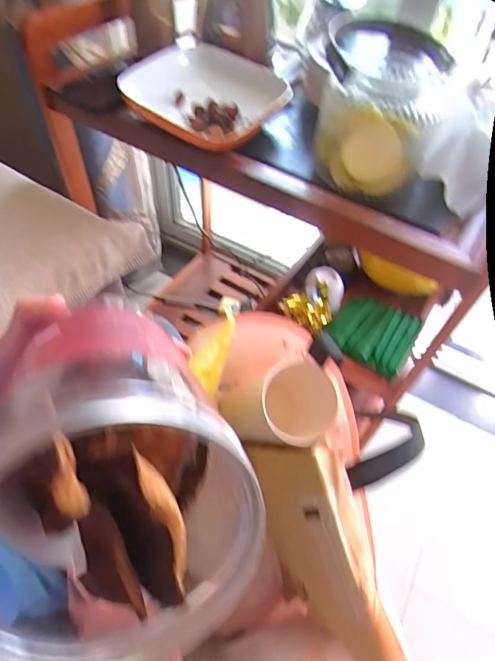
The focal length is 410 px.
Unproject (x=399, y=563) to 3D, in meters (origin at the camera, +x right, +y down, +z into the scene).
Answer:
(0.292, 0.447, 0.795)

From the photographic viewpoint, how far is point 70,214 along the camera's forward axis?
602mm

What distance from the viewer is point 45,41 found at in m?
0.58

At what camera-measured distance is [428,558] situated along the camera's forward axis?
78.8cm

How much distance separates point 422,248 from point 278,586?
386mm

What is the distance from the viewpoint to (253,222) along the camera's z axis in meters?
1.19

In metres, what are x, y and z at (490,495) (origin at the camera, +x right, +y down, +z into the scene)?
(0.547, 0.371, 0.930)

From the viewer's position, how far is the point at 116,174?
878 mm

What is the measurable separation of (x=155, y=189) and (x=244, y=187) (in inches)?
27.18

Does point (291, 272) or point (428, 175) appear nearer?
point (428, 175)

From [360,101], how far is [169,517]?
1.389ft

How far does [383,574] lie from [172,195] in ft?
3.33

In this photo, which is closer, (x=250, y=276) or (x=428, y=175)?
(x=428, y=175)

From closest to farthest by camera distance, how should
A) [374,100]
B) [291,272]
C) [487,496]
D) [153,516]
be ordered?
[153,516]
[374,100]
[291,272]
[487,496]

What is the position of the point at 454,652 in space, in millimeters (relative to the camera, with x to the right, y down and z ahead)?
(368, 571, 734)

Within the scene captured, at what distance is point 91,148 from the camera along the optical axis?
817 mm

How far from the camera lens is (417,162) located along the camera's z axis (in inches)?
17.43

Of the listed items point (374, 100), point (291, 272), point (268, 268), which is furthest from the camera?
point (268, 268)

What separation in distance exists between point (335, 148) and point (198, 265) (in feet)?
2.53

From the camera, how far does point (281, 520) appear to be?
16.22 inches

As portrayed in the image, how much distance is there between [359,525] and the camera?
0.35 metres

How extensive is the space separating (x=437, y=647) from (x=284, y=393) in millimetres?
666

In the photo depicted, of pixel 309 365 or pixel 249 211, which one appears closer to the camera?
pixel 309 365
